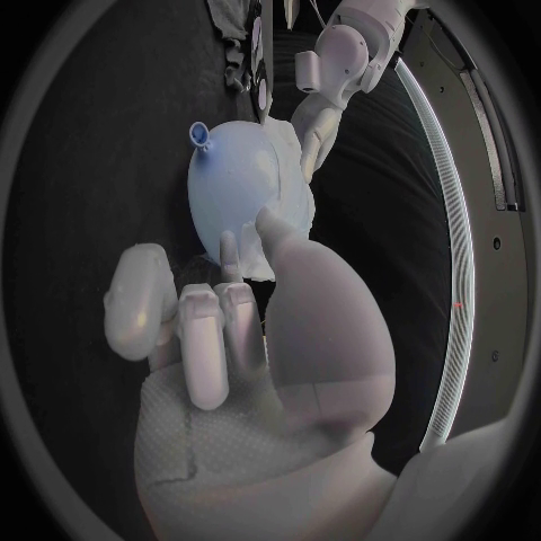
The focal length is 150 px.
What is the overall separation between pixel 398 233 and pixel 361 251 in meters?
0.352

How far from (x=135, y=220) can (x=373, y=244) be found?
1016 mm

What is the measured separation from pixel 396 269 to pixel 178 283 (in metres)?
1.106

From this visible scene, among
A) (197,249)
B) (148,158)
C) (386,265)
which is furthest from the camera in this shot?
(386,265)

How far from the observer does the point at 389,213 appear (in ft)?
2.588

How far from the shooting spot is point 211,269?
11.17 inches

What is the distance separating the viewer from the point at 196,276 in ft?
0.778

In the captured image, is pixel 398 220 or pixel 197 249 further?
pixel 398 220

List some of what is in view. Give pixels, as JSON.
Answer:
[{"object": "balloon", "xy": [231, 179]}]

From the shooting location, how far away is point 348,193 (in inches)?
31.37

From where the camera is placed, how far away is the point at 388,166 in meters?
0.810

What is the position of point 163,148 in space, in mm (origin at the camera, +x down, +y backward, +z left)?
(-101, -118, 106)

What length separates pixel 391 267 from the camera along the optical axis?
2.514ft

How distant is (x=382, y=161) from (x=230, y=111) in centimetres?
115.8

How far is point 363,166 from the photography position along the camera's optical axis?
808 millimetres

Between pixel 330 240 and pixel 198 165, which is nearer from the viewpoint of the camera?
pixel 198 165

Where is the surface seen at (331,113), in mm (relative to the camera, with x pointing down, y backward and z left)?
(-192, -174, -100)

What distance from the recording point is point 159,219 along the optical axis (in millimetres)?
138
